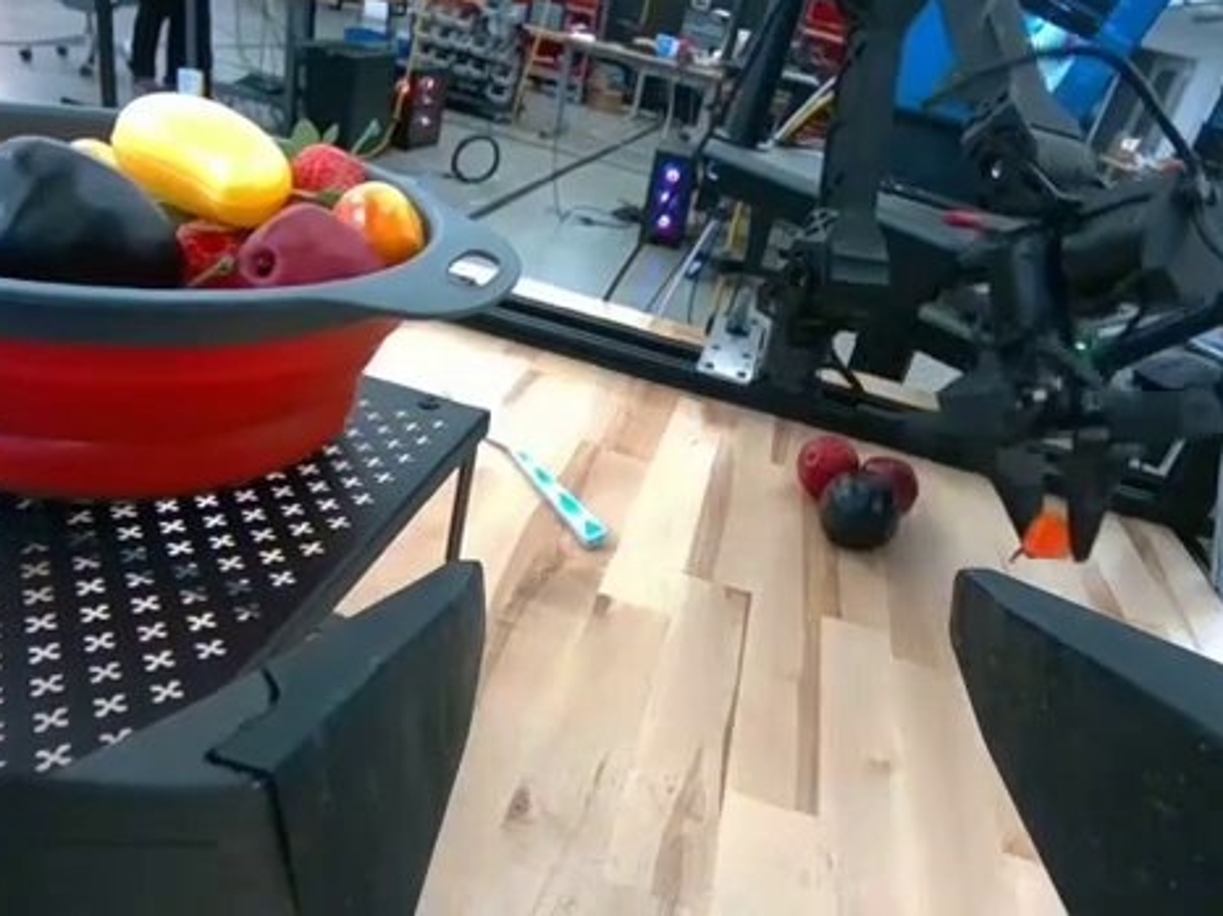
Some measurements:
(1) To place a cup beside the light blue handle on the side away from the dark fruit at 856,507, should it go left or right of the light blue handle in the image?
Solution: left
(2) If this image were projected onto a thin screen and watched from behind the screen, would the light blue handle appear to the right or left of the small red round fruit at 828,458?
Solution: right
